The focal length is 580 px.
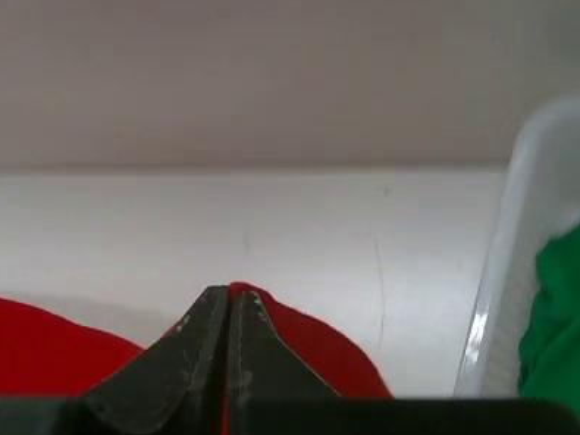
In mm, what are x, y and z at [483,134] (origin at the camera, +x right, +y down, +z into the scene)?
(142, -61, 434)

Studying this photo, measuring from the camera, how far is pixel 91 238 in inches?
22.95

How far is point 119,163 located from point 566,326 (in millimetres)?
418

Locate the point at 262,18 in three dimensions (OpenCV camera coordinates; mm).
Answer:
(-17, -116, 339)

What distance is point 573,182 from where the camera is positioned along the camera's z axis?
1.335ft

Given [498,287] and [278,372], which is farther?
[498,287]

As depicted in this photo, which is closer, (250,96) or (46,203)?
(250,96)

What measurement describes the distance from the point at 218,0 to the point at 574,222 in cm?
28.4

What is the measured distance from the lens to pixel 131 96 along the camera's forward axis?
441 millimetres

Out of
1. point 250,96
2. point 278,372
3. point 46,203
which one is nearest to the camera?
point 278,372

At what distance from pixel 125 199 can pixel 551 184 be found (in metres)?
0.39

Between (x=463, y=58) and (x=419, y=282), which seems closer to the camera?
(x=463, y=58)

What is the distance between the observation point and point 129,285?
0.55 metres

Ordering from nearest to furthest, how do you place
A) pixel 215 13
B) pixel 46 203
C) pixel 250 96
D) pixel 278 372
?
pixel 278 372
pixel 215 13
pixel 250 96
pixel 46 203

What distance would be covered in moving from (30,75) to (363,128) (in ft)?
0.84

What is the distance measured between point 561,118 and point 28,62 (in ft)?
1.20

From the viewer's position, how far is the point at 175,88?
424 millimetres

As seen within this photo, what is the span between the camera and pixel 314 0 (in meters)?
0.32

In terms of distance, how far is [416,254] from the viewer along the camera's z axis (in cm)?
47.5

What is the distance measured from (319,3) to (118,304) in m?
0.35

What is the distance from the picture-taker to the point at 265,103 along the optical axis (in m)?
0.43

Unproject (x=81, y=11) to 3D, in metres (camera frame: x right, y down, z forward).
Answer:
(-0.127, -0.126, 0.347)

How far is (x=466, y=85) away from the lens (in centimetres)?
38.1
